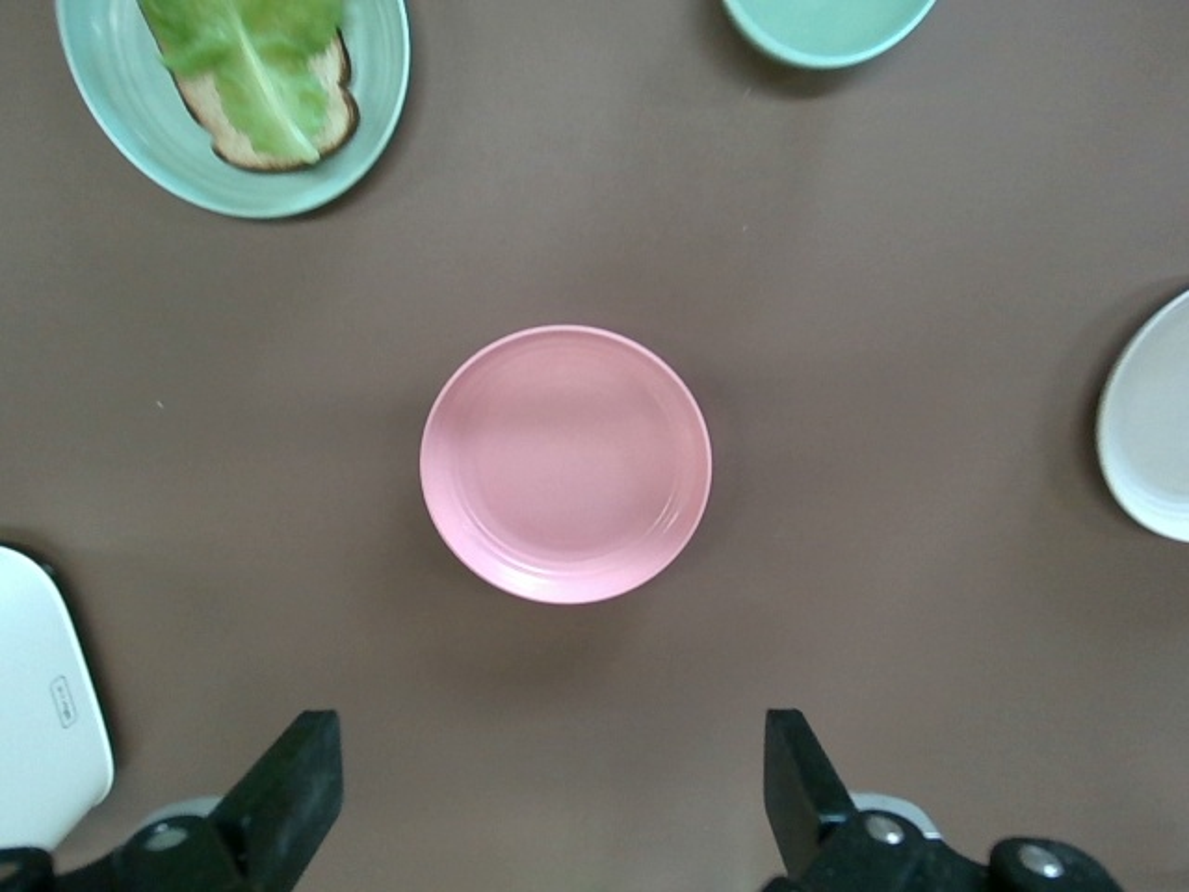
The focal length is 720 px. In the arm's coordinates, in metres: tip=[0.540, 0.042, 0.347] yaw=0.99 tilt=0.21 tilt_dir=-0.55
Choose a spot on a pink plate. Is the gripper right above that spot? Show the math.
Pink plate: pixel (567, 441)
Spot straight below the gripper: (581, 393)
Gap right in the picture ≈ -0.011 m
Gap up in the picture ≈ -0.034 m
Picture right, in the arm's axes = (cos(yaw), sin(yaw)) = (cos(0.99), sin(0.99)) = (0.549, 0.836)
Picture up, in the arm's axes = (-sin(yaw), cos(yaw)) = (-0.836, 0.549)
Move = gap right × picture right + gap up × picture up = -0.011 × (0.549, 0.836) + (-0.034) × (-0.836, 0.549) = (0.022, -0.028) m
Target = tip + move = (0.540, 0.042) + (0.022, -0.028) = (0.562, 0.014) m
Distance to move = √(0.022² + (-0.028)²) = 0.036 m
Lined up (within 0.02 m)? 0.036 ≥ 0.02, so no
